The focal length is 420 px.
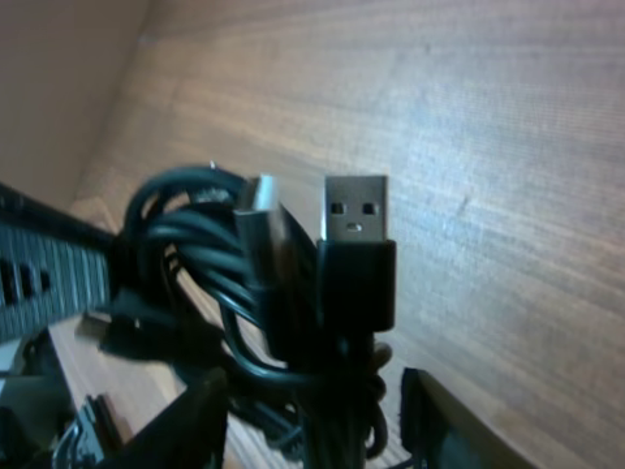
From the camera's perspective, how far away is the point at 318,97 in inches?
14.52

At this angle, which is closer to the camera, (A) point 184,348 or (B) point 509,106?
(A) point 184,348

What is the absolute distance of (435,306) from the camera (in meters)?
0.247

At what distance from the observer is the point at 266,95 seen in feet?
1.394

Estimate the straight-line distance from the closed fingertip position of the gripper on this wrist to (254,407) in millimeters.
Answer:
35

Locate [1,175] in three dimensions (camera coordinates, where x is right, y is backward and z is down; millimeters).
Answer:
(-515, -703, -98)

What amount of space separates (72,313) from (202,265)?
0.134 ft

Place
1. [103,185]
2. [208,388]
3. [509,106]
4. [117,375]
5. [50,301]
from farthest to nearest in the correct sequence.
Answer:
1. [103,185]
2. [117,375]
3. [509,106]
4. [50,301]
5. [208,388]

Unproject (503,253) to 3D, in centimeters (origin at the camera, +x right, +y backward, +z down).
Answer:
(10.4, -22.8, 1.0)

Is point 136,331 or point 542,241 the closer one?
point 136,331

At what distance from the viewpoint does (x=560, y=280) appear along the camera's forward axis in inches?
8.08

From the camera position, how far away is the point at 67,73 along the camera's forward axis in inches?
27.98

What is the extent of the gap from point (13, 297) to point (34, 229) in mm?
19

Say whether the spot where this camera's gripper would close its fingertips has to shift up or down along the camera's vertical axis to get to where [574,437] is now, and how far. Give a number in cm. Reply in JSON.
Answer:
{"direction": "down", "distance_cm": 5.7}

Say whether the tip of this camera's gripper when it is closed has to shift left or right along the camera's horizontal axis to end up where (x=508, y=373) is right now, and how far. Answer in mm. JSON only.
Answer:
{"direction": "right", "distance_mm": 98}

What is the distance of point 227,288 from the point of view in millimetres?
103

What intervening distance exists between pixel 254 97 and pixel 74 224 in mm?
346

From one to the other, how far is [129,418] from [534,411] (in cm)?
41.5

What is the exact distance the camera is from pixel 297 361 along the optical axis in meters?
0.094

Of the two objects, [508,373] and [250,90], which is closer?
[508,373]

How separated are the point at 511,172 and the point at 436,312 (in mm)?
90

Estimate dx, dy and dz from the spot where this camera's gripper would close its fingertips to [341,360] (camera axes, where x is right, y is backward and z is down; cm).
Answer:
(0.5, 0.3, -0.7)

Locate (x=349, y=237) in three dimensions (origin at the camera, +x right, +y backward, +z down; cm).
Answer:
(0.7, -8.4, 0.1)

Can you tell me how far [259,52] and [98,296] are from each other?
398 mm

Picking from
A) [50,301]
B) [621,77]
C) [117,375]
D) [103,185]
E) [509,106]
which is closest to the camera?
[50,301]

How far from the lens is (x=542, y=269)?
8.37 inches

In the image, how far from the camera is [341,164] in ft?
1.077
